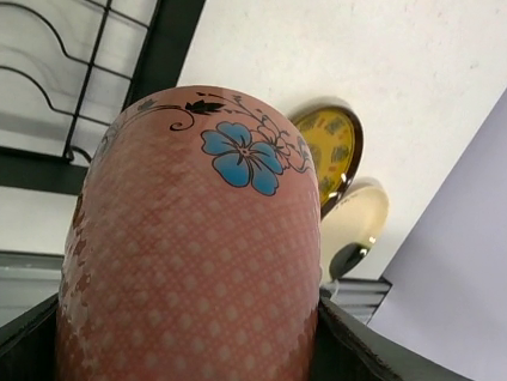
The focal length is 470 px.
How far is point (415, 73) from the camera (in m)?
0.540
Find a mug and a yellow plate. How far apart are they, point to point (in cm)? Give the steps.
Mug: pixel (185, 315), depth ≈ 9.4 cm
Yellow plate: pixel (329, 127), depth ≈ 49.9 cm
Gap across the image ≈ 19.2 cm
Depth gap = 49.9 − 9.4 = 40.5 cm
Straight-line distance = √(gap across the image² + depth gap²) = √(19.2² + 40.5²) = 44.8 cm
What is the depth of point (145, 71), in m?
0.324
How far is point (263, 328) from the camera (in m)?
0.098
